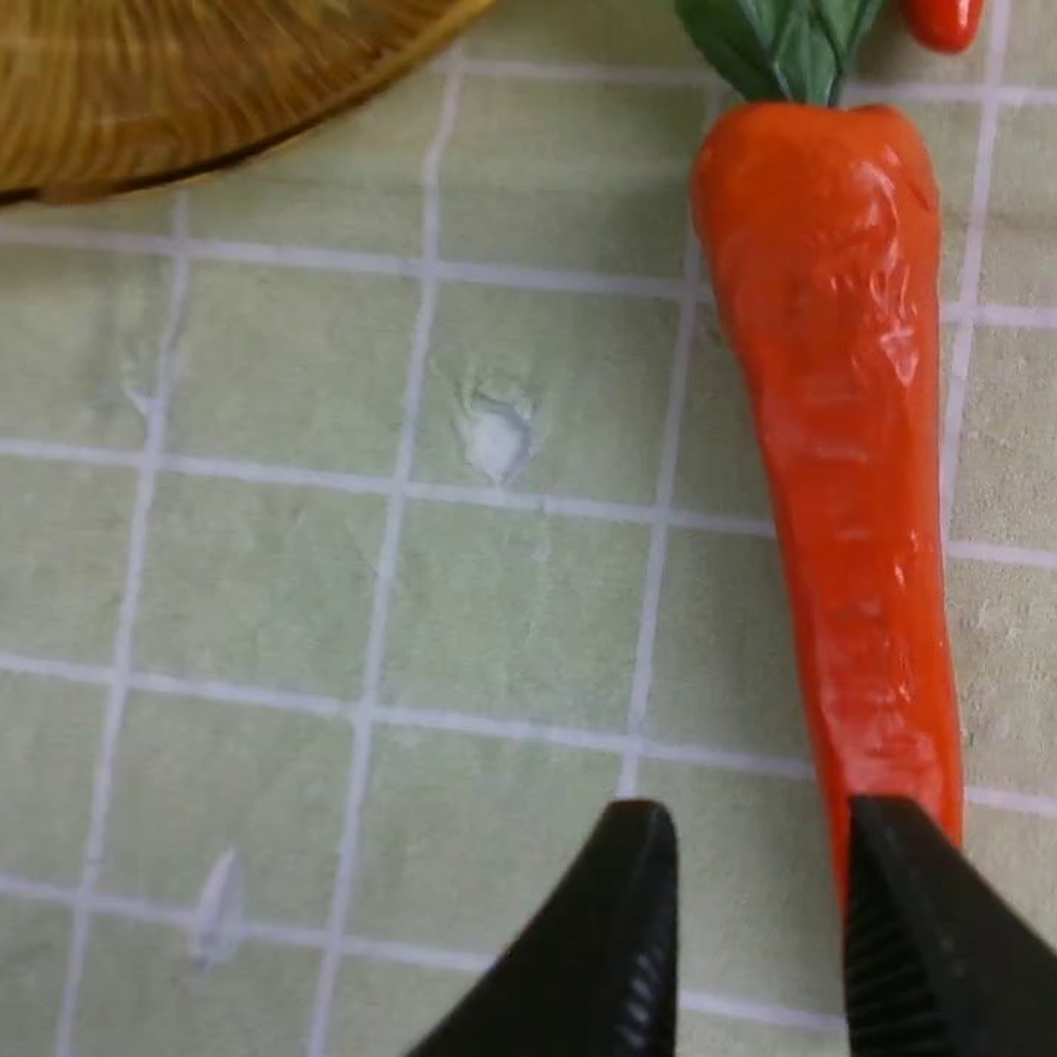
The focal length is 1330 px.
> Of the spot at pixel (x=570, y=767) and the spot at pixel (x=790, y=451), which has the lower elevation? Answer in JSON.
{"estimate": "spot at pixel (x=570, y=767)"}
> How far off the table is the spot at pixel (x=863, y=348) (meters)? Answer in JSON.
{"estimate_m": 0.036}
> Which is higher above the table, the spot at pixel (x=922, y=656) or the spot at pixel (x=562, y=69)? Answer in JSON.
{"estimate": "spot at pixel (x=922, y=656)"}
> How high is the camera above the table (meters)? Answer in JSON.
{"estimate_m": 0.230}
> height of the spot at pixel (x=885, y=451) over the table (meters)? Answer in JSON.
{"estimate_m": 0.032}
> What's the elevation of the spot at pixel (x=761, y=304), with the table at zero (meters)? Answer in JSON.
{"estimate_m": 0.035}
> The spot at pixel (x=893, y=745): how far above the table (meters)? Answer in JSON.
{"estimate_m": 0.022}
